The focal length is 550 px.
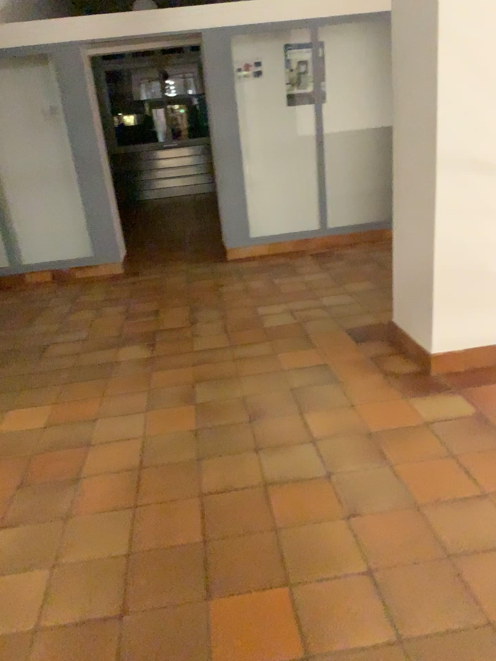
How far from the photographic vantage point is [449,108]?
2490 millimetres

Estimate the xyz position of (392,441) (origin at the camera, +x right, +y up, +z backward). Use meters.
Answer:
(0.62, -0.50, -2.32)

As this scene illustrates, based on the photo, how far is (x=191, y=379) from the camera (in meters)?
3.09

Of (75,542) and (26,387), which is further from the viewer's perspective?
(26,387)

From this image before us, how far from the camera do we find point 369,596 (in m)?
1.59

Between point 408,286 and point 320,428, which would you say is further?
point 408,286

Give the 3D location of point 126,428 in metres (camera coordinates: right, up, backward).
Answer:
(-0.58, -0.51, -2.65)

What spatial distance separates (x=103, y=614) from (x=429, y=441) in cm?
141

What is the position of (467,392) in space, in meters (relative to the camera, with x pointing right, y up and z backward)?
(1.05, -0.33, -2.60)

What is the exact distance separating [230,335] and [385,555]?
2.12m

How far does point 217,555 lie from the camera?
181 centimetres

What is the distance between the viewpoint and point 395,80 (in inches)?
103

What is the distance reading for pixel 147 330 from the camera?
3934 millimetres

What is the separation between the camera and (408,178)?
2822 millimetres

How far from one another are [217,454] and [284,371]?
0.83m

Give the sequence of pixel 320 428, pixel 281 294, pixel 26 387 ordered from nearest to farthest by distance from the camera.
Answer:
pixel 320 428, pixel 26 387, pixel 281 294

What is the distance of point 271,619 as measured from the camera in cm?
156

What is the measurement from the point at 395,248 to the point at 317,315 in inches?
36.1

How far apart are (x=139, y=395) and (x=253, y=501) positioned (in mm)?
1135

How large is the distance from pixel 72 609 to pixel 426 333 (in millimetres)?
2077

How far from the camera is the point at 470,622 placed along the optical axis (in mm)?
1486

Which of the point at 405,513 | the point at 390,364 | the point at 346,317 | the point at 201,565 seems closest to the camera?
the point at 201,565
